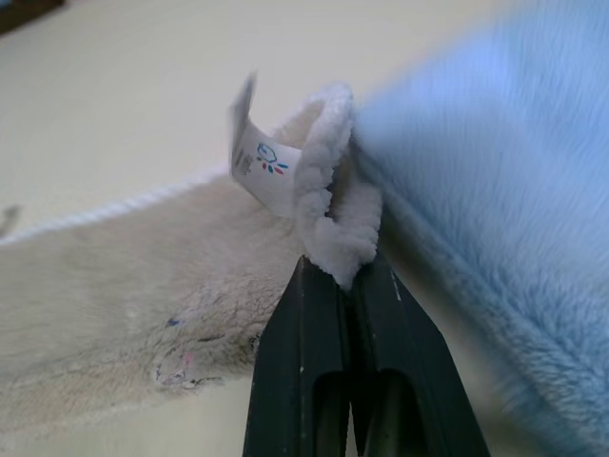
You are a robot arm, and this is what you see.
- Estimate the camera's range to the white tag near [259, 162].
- 0.105 m
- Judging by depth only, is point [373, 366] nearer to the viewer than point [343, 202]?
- yep
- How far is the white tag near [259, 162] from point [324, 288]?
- 0.049 m
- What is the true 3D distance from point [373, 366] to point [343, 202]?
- 0.040 m
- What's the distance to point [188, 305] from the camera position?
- 0.107 m
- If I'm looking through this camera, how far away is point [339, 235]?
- 0.074 m
